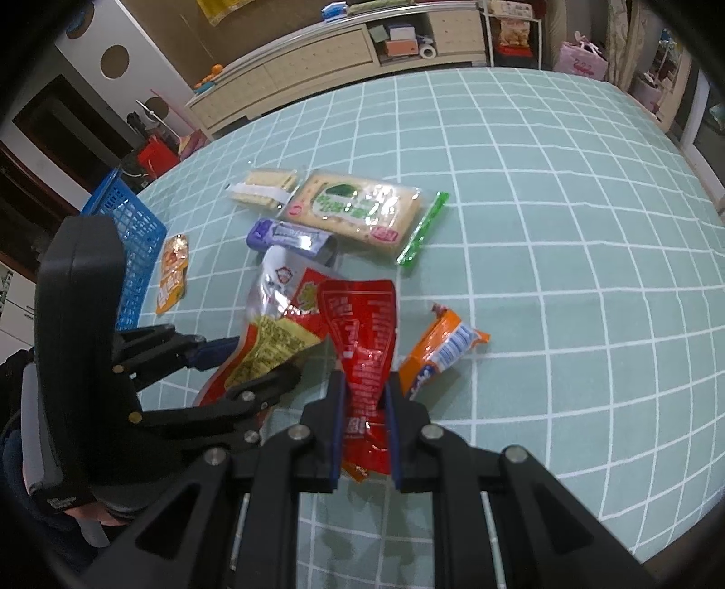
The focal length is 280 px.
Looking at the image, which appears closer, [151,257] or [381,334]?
[381,334]

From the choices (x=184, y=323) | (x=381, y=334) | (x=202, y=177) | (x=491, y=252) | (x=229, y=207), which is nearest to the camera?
(x=381, y=334)

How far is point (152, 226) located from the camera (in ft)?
0.935

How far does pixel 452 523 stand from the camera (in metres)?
0.044

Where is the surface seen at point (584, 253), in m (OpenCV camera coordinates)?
(0.158, -0.040, 0.149)

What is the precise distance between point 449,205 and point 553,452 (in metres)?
0.185

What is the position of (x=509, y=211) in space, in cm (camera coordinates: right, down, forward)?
(10.8, -7.3, 17.8)

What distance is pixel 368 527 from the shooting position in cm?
13.2

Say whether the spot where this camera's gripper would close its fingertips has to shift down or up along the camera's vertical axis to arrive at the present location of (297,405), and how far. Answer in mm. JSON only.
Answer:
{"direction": "down", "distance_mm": 29}

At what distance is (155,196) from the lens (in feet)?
1.324

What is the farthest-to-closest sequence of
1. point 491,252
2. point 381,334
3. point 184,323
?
point 184,323 → point 491,252 → point 381,334

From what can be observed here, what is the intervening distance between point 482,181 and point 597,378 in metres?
0.170

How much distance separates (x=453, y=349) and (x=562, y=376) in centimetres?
7.4

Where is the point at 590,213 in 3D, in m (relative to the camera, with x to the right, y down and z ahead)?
(0.180, -0.075, 0.156)

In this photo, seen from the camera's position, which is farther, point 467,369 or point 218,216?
point 218,216

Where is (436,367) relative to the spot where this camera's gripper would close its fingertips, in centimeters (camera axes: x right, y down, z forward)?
(3.5, -0.7, 0.6)

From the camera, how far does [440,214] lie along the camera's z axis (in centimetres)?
19.4

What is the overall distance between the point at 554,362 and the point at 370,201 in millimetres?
171

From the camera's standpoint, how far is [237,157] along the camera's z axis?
1.075ft

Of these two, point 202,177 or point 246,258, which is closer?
point 246,258

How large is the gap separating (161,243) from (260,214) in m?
0.186

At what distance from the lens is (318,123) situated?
295 millimetres

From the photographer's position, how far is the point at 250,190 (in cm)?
25.7

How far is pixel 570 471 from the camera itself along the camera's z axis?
108 mm

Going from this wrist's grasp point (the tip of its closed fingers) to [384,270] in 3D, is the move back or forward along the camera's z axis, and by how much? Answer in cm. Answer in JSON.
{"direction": "forward", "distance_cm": 6.1}

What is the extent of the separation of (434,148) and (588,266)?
168 mm

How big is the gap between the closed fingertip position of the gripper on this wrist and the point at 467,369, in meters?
0.063
